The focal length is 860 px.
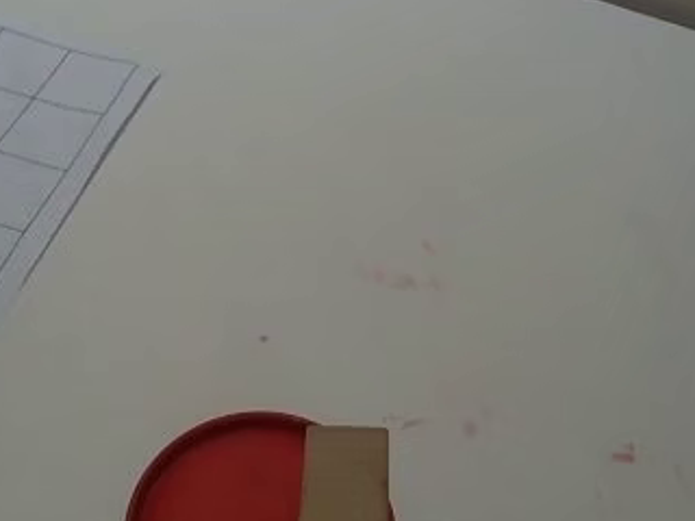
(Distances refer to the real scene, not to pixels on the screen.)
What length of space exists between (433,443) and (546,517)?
3.7 centimetres

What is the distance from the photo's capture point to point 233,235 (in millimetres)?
269

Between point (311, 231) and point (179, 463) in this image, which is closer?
point (179, 463)

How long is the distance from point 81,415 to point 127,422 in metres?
0.013

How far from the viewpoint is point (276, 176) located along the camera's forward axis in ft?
0.932

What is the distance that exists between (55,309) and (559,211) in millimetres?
165

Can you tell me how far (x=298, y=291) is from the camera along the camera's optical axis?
261 millimetres

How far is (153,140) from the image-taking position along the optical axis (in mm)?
286

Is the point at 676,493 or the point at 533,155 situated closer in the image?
the point at 676,493

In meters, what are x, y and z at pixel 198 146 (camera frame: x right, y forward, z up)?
(-0.049, 0.287, 0.037)

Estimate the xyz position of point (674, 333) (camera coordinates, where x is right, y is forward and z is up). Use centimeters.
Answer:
(10.2, 26.9, -2.3)

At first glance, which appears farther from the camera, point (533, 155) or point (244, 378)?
point (533, 155)

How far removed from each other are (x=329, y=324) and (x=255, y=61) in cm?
10.9

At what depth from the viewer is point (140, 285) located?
0.838 feet

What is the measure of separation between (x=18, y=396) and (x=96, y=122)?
0.100 meters

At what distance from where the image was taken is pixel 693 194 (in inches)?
11.88

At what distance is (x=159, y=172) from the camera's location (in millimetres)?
279

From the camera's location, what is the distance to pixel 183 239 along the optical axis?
0.266m

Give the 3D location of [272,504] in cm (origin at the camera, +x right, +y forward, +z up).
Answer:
(-1.9, 20.9, -6.1)

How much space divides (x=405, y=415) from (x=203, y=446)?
0.197ft

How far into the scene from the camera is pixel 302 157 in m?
0.290
